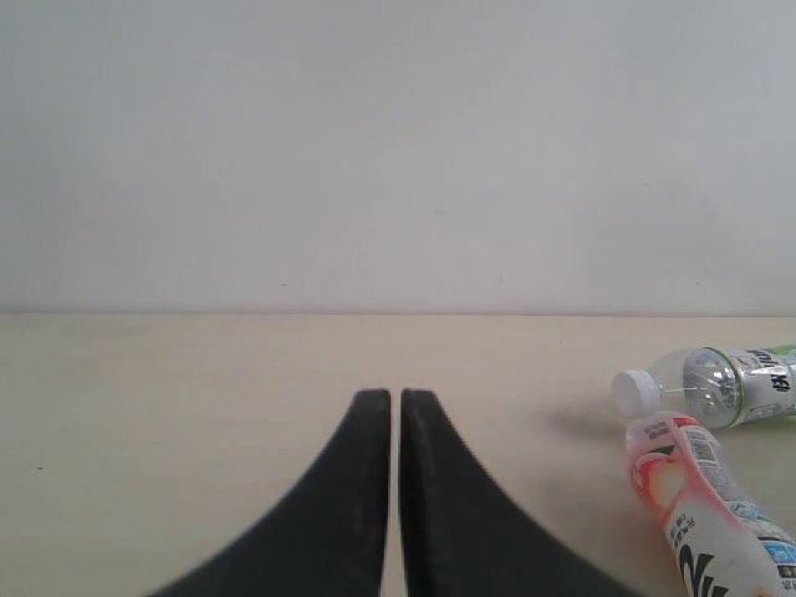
by how far is the bottle seen at (730, 550) above or below the gripper axis in the wrist cam image
[A] up by 5.9 in [B] down by 5.9 in
Answer: [B]
Tell me whether the bottle seen at (730, 550) is left or right of the end effector.
[A] left [B] right
Answer: [B]
What's the camera's distance to the bottle seen at (730, 550)?
[A] 7.5 in [B] 16.7 in [C] 5.1 in [D] 11.2 in
Answer: [D]
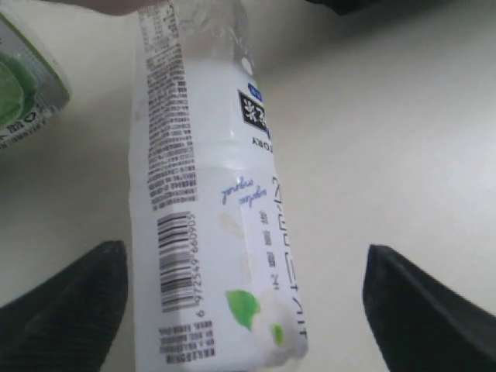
by how far is the bottle seen at (218, 302) above or below the gripper axis in the wrist cam image
Answer: down by 0.3 in
Tell me whether the bottle seen at (218, 302) is left or right of the end effector.
[A] left [B] right
Answer: [A]
What's the camera's distance to the bottle seen at (218, 302)?
[A] 4.6 in [B] 7.0 in
Answer: [A]
